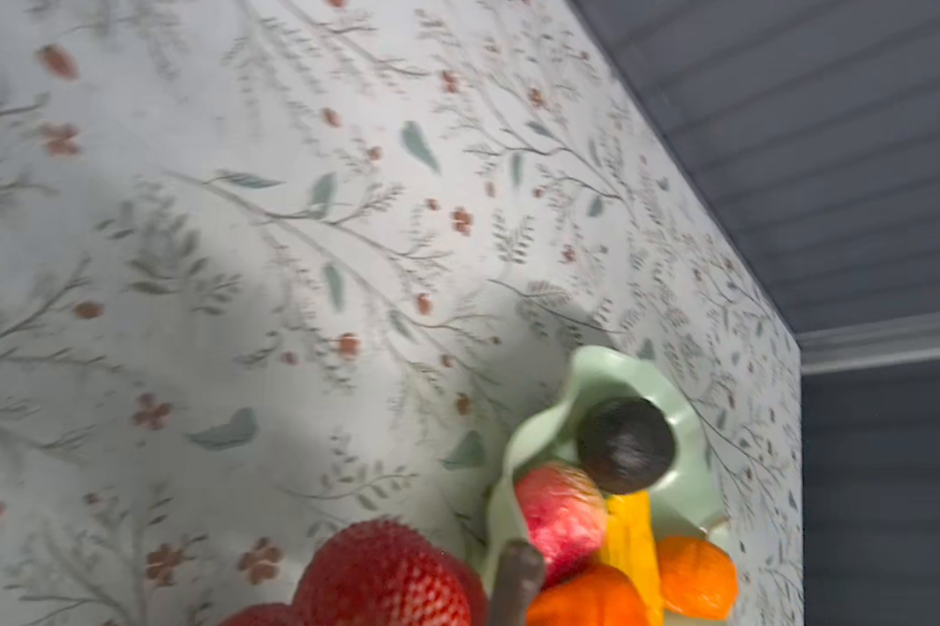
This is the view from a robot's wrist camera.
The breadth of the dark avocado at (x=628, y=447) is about 5.0cm.
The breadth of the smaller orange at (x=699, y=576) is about 4.6cm.
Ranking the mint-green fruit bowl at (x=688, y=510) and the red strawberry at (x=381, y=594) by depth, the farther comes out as the mint-green fruit bowl.
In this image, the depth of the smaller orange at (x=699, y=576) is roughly 35.1cm.
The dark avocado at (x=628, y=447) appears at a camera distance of 29.4cm.
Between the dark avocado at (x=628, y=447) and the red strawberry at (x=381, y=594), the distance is 19.7cm.
